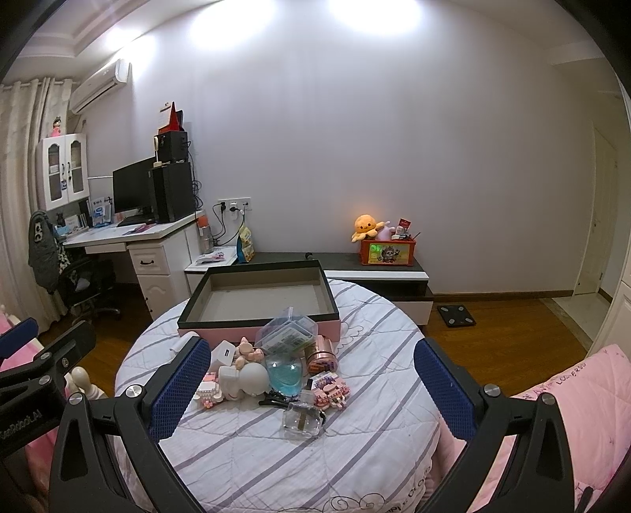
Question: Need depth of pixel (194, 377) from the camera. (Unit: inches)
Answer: Close to 3 in.

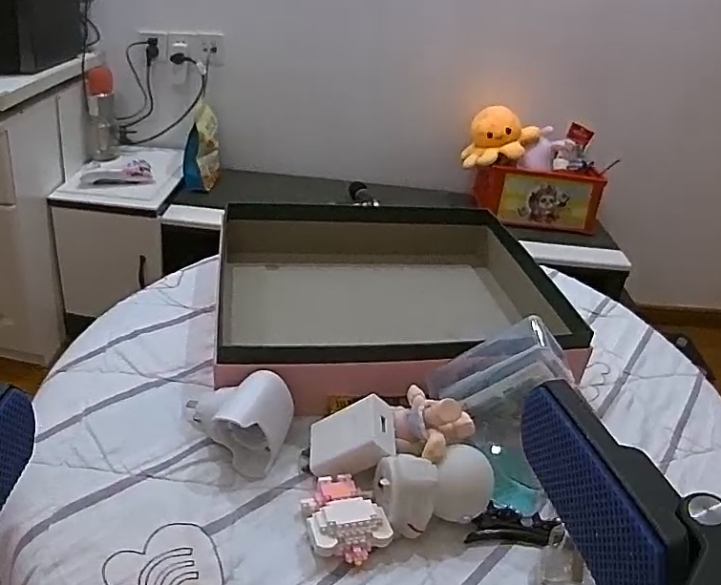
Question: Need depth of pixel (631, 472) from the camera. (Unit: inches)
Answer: Close to 3 in.

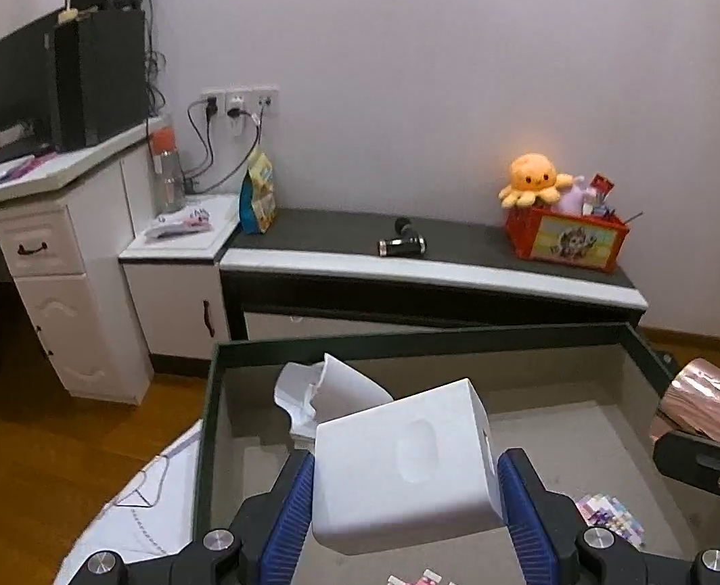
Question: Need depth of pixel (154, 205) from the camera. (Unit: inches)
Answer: Close to 46 in.

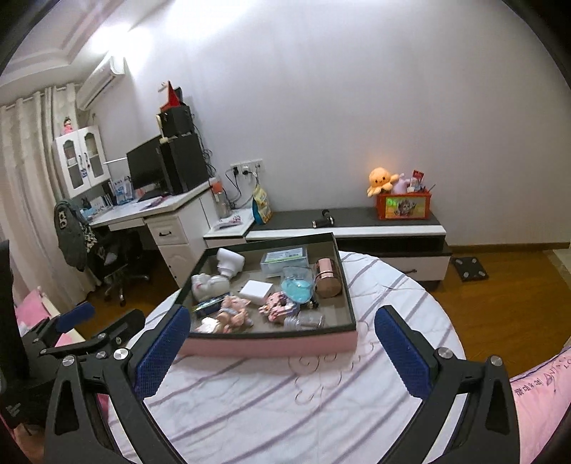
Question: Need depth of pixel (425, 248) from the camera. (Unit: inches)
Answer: Close to 41 in.

